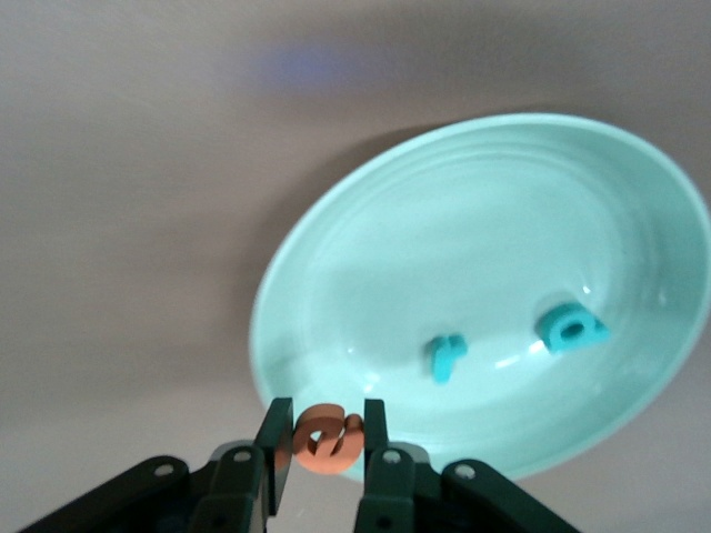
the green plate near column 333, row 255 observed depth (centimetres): 18.1
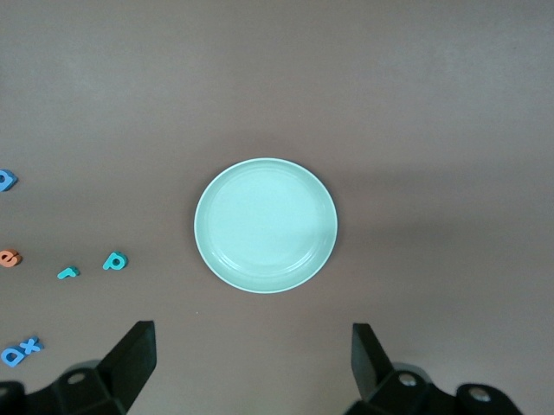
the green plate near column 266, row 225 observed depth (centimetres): 49.1
